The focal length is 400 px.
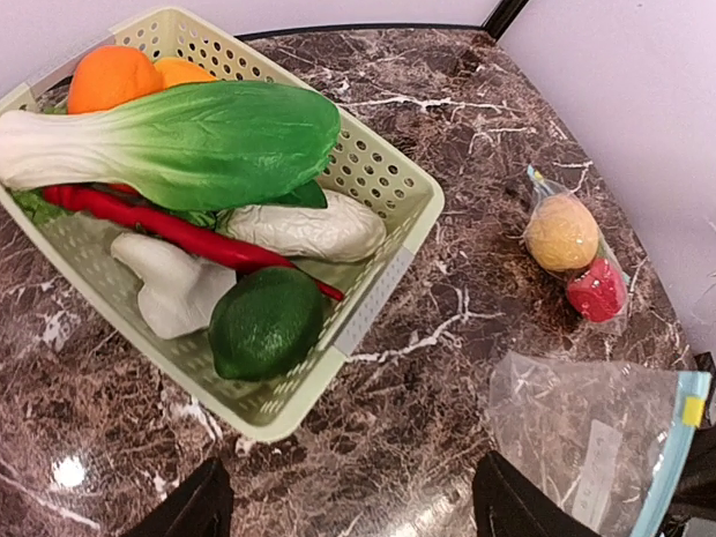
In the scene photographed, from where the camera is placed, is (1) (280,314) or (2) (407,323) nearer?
(1) (280,314)

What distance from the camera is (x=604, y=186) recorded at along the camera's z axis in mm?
529

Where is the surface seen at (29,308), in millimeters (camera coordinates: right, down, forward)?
(-239, 30, 218)

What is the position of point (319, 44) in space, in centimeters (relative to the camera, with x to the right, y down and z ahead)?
(-4.5, -26.8, 42.1)

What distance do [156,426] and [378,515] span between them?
170mm

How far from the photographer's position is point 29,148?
0.176m

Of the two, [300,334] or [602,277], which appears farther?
[602,277]

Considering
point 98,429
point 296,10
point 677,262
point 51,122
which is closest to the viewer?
point 51,122

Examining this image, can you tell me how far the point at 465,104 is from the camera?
468 mm

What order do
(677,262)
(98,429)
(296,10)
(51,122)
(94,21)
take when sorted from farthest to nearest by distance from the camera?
(677,262) → (296,10) → (94,21) → (98,429) → (51,122)

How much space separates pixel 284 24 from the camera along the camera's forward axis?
0.428 m

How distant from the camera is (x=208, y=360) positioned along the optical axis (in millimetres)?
251

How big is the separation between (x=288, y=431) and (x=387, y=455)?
12.4cm

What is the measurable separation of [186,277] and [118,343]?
72mm

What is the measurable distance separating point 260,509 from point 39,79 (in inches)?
13.56

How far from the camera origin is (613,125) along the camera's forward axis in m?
0.547

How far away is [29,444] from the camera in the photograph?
7.31 inches

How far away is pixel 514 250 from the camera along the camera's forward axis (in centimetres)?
39.7

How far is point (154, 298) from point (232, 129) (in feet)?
0.402

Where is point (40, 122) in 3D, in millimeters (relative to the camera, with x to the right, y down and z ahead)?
(-198, -91, 180)

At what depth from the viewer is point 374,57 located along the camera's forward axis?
444 millimetres

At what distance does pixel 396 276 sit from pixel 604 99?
0.580 m

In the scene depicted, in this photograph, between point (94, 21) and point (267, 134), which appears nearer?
point (267, 134)
